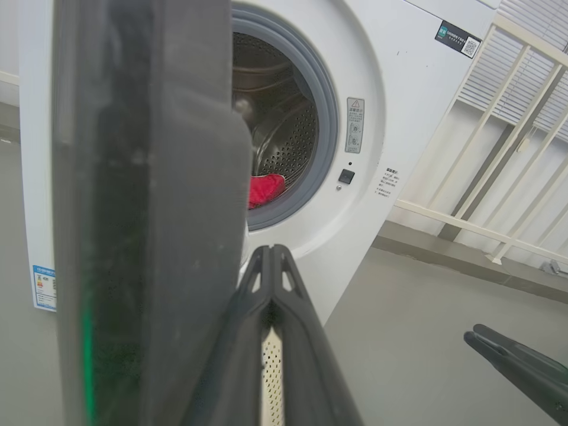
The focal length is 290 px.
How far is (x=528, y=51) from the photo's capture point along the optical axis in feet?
4.266

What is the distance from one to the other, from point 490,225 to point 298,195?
1.694 meters

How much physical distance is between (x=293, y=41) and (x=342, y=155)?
0.185 metres

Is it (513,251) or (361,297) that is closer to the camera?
(361,297)

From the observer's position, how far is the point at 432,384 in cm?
81.3

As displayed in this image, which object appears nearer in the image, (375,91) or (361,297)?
(375,91)

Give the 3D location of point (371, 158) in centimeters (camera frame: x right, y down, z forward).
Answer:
(14.6, -9.0, 49.2)

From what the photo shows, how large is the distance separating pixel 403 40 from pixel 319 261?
1.237 ft

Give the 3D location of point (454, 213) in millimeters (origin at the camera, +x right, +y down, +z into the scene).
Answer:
(1003, 9, 1735)

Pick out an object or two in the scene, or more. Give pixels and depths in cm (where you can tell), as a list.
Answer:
- door (146,207)
- white railing (542,148): 148.9 cm

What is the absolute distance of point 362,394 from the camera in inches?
27.31

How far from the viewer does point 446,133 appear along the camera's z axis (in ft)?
4.972

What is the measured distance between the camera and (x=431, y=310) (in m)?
1.172

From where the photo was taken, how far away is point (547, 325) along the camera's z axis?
56.23 inches

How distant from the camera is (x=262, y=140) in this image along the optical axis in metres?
0.792

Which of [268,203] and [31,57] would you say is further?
[268,203]

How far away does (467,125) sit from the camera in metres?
1.518

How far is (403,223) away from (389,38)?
1567 mm
